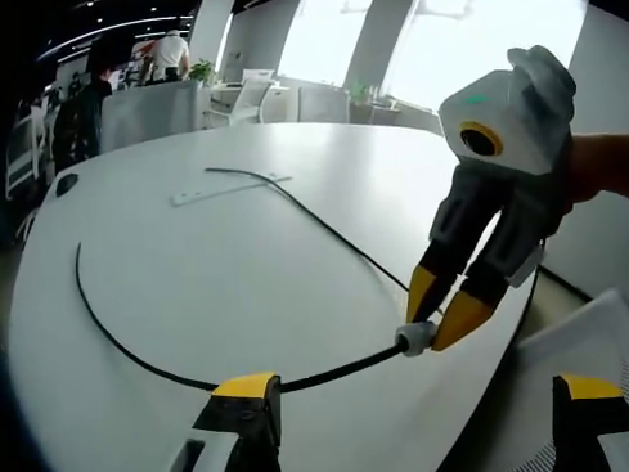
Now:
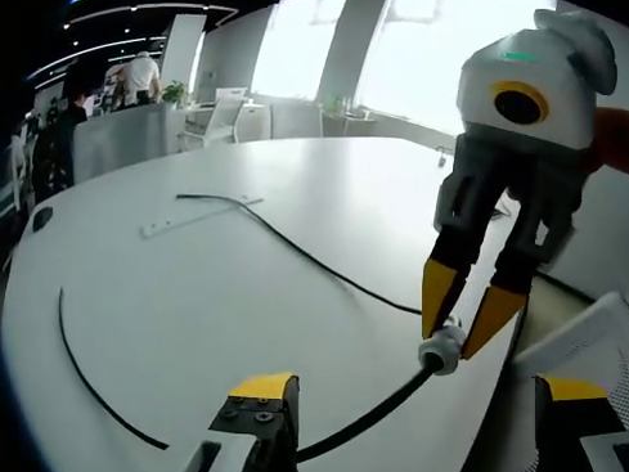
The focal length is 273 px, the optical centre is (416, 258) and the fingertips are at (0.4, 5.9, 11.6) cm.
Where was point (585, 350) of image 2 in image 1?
[582, 341]
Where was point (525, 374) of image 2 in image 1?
[527, 361]
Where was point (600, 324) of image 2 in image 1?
[598, 320]
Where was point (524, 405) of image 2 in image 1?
[525, 389]
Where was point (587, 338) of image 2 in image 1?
[584, 330]
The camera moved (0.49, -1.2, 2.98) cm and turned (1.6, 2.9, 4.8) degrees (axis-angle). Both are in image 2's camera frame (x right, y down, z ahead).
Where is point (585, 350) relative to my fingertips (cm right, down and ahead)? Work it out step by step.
Match in image 1: (582, 341)
Lens distortion: too large to triangulate
Estimated depth ≈ 26.1 cm
Right of the camera ≈ 19.7 cm
Down from the camera ≈ 10.7 cm
From the fingertips = (right, down, depth) - fingertips = (19.7, 10.7, 26.1) - (0.4, 5.9, 11.6) = (19.3, 4.8, 14.5) cm
Between the fingers? no
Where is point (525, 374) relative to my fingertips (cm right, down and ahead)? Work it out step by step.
Match in image 1: (527, 361)
Lens distortion: too large to triangulate
Estimated depth ≈ 31.6 cm
Right of the camera ≈ 14.3 cm
Down from the camera ≈ 15.4 cm
From the fingertips = (right, down, depth) - fingertips = (14.3, 15.4, 31.6) - (0.4, 5.9, 11.6) = (13.9, 9.5, 20.0) cm
Between the fingers? no
